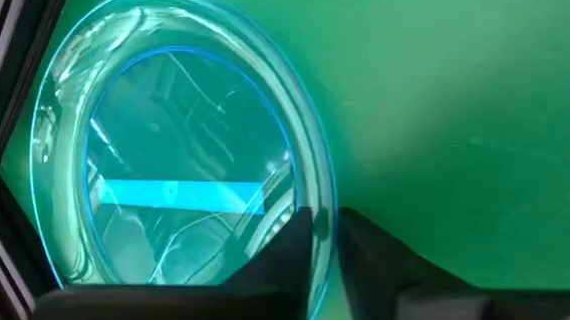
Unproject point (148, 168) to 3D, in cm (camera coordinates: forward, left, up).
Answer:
(13.4, 5.6, -0.3)

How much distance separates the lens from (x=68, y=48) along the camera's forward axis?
147mm

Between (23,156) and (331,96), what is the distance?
0.17 meters

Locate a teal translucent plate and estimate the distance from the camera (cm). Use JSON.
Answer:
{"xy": [171, 129], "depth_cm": 12.6}

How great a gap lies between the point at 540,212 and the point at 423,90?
0.04 metres

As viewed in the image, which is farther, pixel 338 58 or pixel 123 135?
pixel 123 135

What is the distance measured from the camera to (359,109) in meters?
0.09

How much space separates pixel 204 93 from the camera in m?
0.12

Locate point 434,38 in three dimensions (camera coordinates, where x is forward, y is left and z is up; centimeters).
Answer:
(7.9, -3.7, 3.0)

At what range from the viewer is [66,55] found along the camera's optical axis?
5.83 inches

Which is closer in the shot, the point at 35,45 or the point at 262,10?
the point at 262,10

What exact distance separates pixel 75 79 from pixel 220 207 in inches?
3.70

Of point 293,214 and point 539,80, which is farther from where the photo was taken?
point 293,214

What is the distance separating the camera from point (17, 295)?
0.539 feet

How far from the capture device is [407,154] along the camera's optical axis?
8.5 centimetres

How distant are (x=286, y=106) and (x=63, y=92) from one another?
0.12 meters

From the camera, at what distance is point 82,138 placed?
15.1 centimetres

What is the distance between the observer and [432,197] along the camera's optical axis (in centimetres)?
8.4
